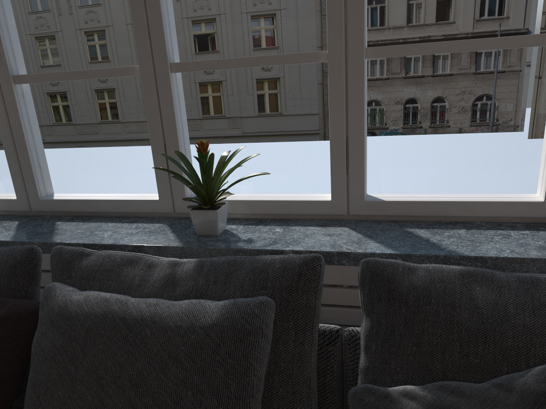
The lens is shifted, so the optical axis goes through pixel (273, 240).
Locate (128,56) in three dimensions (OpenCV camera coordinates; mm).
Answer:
(-17400, -22129, 56885)

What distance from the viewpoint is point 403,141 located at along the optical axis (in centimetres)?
5108

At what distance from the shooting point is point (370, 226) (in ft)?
5.33

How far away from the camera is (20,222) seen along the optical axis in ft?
6.47

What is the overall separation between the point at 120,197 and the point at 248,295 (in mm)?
18626

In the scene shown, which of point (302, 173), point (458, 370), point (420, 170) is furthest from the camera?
point (302, 173)

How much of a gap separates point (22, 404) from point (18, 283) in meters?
0.37

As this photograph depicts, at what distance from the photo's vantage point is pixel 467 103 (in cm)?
4930

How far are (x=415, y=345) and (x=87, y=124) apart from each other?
6470cm

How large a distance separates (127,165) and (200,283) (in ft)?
183

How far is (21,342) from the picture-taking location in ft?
4.21

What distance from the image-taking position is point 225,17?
5408cm

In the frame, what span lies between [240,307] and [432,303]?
0.44 m

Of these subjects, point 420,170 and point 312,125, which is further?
point 312,125

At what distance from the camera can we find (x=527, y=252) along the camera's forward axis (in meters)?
1.32

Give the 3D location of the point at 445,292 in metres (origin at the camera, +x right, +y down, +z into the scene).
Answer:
(0.40, 0.12, 1.08)

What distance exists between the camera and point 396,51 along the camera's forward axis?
4.90 feet

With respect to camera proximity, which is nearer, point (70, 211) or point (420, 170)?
point (70, 211)

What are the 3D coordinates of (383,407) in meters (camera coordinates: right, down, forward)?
(0.23, 0.35, 0.99)

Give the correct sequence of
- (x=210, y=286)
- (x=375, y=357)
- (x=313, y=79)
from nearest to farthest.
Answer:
(x=375, y=357)
(x=210, y=286)
(x=313, y=79)

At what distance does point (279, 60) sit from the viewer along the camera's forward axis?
159cm

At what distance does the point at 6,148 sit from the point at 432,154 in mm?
48780

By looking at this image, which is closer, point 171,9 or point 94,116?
point 171,9
